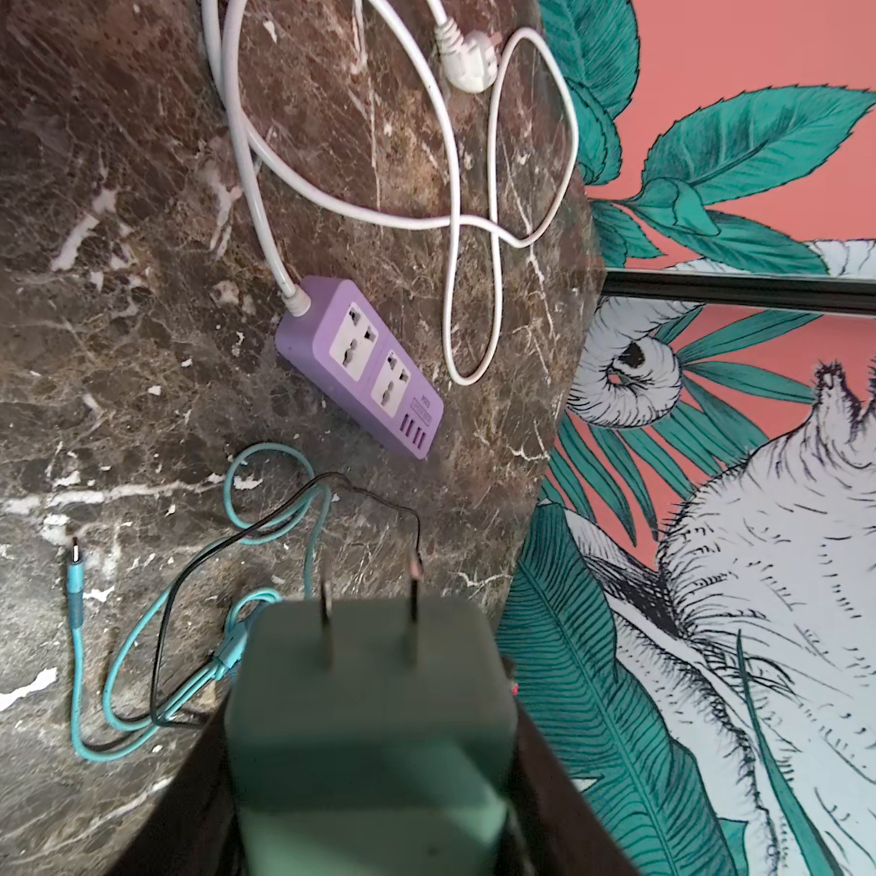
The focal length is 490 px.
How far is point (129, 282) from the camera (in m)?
0.215
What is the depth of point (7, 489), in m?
0.195
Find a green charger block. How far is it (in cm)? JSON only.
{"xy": [369, 709], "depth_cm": 6.6}
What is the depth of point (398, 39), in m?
0.300
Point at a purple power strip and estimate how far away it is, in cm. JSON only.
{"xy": [335, 342], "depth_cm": 28.0}
